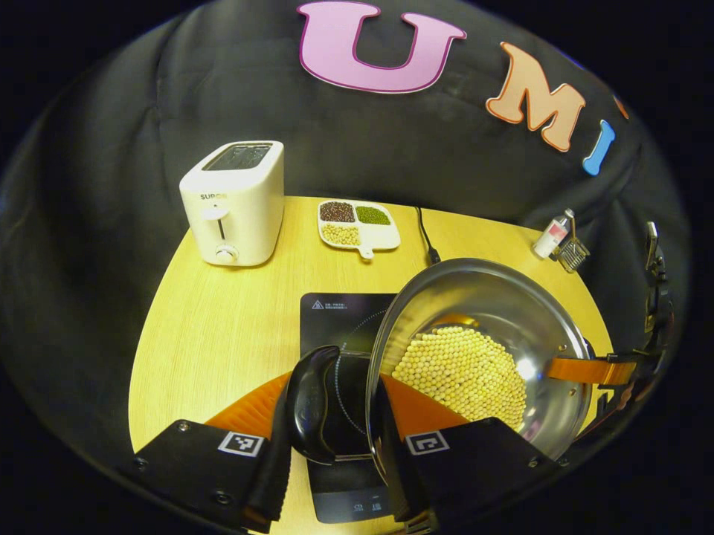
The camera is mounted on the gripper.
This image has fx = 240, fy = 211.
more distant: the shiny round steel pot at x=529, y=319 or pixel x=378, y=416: The shiny round steel pot at x=529, y=319.
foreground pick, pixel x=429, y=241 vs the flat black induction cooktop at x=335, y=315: The flat black induction cooktop at x=335, y=315.
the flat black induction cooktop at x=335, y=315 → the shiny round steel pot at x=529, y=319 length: 225 mm.
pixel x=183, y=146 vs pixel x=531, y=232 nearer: Pixel x=183, y=146.
